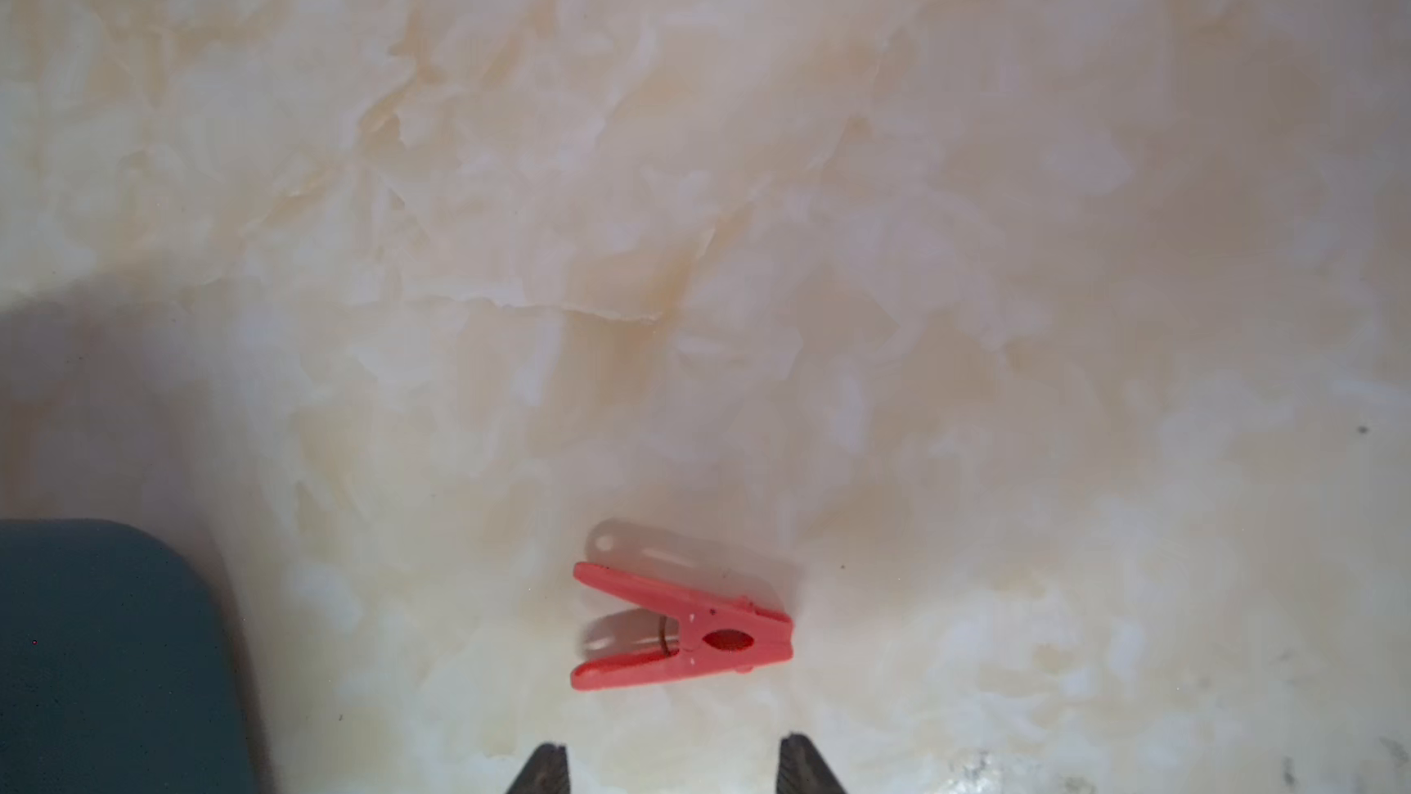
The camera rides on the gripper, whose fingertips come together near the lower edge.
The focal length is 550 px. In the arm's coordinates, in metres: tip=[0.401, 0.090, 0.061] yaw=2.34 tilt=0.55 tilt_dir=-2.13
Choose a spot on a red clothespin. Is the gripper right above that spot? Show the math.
Red clothespin: at (689, 638)
Spot straight below the gripper: (707, 682)
Offset right in the picture: about -0.004 m
Offset up in the picture: about 0.013 m
Picture right, in the arm's axes = (cos(yaw), sin(yaw)) = (cos(2.34), sin(2.34)) = (-0.696, 0.718)
Picture up, in the arm's axes = (-sin(yaw), cos(yaw)) = (-0.718, -0.696)
Move = offset right * picture right + offset up * picture up = -0.004 * (-0.696, 0.718) + 0.013 * (-0.718, -0.696) = (-0.007, -0.012) m
Goal = tip + move = (0.401, 0.090) + (-0.007, -0.012) = (0.394, 0.078) m
Length of the move = sqrt((-0.007)^2 + (-0.012)^2) = 0.014 m
Lined up (within 0.02 m)? 0.014 < 0.02, so yes
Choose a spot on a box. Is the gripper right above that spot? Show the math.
Box: at (77, 668)
Spot straight below the gripper: (707, 682)
Offset right in the picture: about -0.129 m
Offset up in the picture: about 0.011 m
Picture right, in the arm's axes = (cos(yaw), sin(yaw)) = (cos(2.34), sin(2.34)) = (-0.696, 0.718)
Picture up, in the arm's axes = (-sin(yaw), cos(yaw)) = (-0.718, -0.696)
Move = offset right * picture right + offset up * picture up = -0.129 * (-0.696, 0.718) + 0.011 * (-0.718, -0.696) = (0.082, -0.100) m
Goal = tip + move = (0.401, 0.090) + (0.082, -0.100) = (0.483, -0.010) m
Length of the move = sqrt(0.082^2 + (-0.100)^2) = 0.129 m
Lined up (within 0.02 m)? 0.129 >= 0.02, so no
